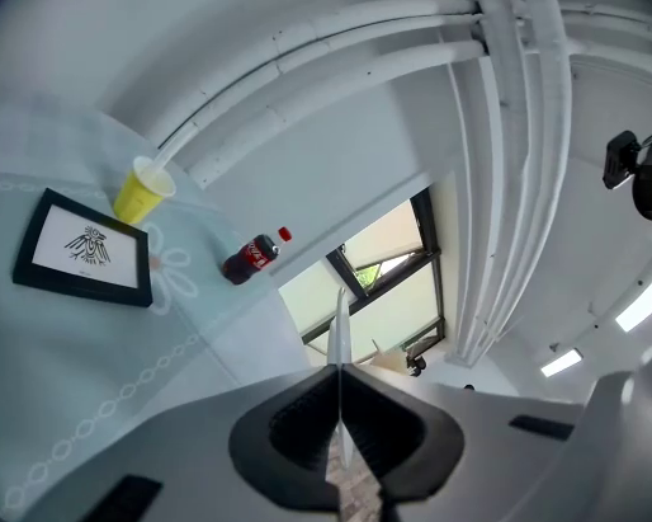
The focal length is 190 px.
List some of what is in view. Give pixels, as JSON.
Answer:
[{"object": "plate", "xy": [339, 318]}]

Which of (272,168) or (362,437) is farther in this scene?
(272,168)

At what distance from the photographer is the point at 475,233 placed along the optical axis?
135.2cm

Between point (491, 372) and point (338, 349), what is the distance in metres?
4.820

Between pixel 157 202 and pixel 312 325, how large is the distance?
1810 millimetres

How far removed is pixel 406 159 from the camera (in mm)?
866

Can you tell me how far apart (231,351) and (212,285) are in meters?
0.127

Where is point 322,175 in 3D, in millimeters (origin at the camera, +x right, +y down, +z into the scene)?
(-15, -369, 801)

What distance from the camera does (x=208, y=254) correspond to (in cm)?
36.2

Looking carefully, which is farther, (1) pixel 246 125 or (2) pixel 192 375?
(1) pixel 246 125

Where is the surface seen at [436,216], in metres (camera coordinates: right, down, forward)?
(0.921, -0.382, 1.456)

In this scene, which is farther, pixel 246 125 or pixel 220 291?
pixel 246 125

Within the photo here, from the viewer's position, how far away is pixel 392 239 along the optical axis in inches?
68.32

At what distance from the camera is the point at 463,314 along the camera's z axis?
2230mm

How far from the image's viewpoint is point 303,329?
6.109 ft

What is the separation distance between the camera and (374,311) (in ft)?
6.683

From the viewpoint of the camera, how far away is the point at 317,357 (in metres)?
2.007

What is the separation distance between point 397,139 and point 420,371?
338.9 cm
